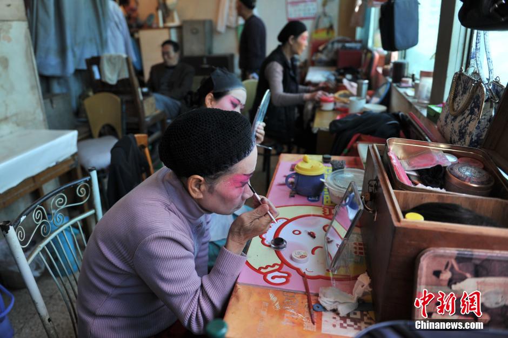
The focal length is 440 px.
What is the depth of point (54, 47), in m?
3.240
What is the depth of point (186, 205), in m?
1.131
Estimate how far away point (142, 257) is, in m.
1.019
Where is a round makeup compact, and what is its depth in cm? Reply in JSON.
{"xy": [468, 179], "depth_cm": 109.0}
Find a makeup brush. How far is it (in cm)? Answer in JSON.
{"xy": [308, 298], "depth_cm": 106.4}
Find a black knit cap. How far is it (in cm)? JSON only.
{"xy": [205, 141], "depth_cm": 101.4}
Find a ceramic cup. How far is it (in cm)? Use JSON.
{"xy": [306, 184], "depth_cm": 153.7}
